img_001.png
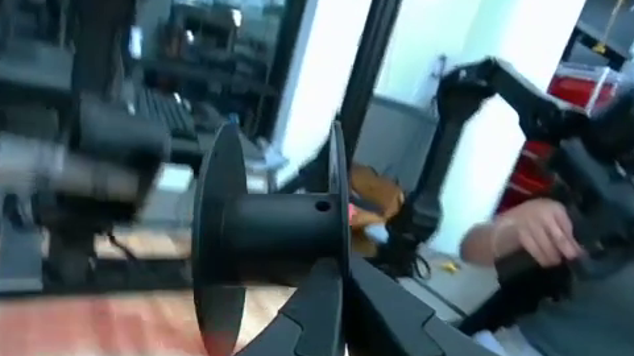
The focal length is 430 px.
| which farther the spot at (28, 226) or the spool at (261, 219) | the spot at (28, 226) |
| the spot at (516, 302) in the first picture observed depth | 802 mm |
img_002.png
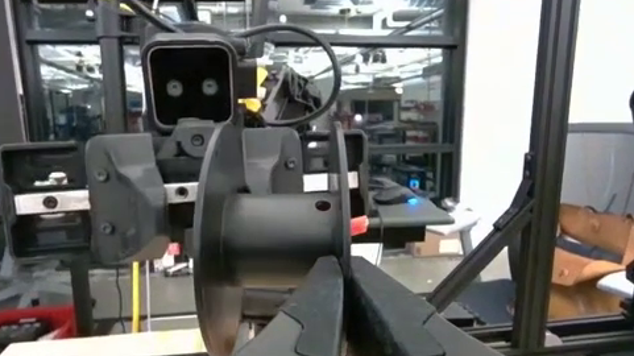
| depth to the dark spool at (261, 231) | 120 mm |
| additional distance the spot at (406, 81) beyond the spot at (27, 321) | 1743 mm |
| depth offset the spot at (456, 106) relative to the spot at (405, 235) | 2676 mm |
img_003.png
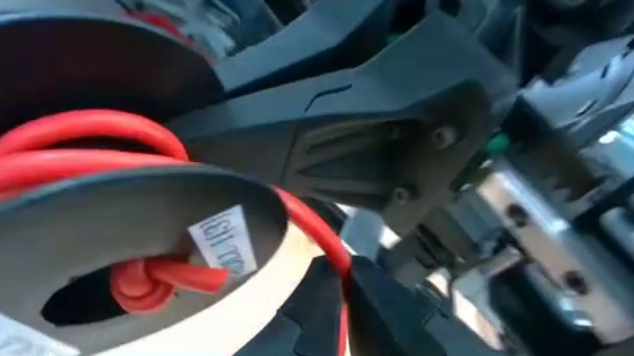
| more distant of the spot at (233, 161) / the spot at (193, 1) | the spot at (193, 1) |
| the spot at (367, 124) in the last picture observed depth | 105 mm |
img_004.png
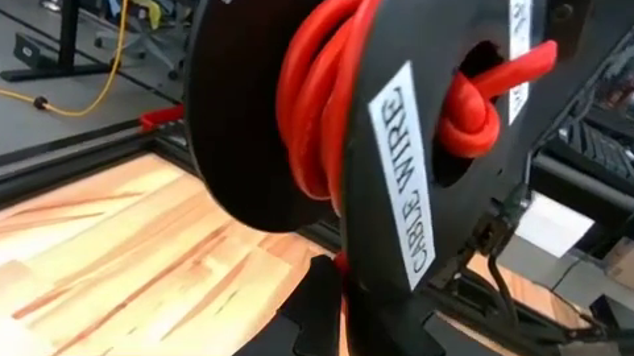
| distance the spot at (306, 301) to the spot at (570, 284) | 3028 mm |
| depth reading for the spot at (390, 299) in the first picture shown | 77 mm |
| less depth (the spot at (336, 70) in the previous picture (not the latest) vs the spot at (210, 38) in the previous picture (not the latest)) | the spot at (336, 70) in the previous picture (not the latest) |
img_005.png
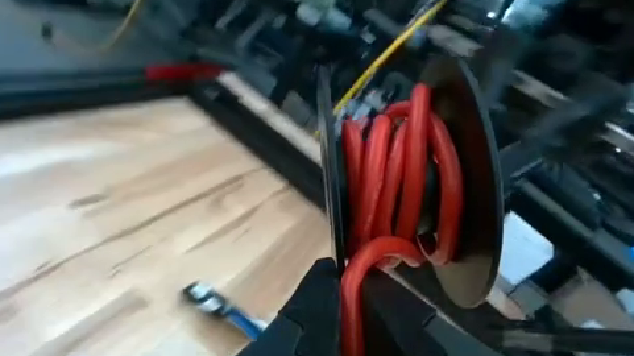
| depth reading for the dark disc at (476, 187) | 106 mm |
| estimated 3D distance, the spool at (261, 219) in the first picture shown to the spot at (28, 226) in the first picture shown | 629 mm |
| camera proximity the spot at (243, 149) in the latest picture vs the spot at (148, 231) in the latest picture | the spot at (148, 231) in the latest picture |
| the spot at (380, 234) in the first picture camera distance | 1135 mm |
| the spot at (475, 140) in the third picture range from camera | 108 mm |
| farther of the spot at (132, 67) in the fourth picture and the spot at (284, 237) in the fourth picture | the spot at (132, 67) in the fourth picture |
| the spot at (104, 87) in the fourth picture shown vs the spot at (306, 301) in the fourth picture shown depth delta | 2459 mm |
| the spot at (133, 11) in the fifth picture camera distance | 2845 mm |
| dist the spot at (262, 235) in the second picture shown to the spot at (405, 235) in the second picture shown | 862 mm |
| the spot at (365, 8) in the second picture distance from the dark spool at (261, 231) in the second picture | 3817 mm |
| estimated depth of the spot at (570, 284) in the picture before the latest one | 2616 mm |
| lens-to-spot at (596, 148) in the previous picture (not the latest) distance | 833 mm |
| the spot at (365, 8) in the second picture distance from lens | 3642 mm |
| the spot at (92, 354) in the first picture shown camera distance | 436 mm |
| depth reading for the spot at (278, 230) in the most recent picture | 462 mm |
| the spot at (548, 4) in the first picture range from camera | 3185 mm |
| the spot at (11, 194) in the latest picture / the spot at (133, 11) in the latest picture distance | 2962 mm |
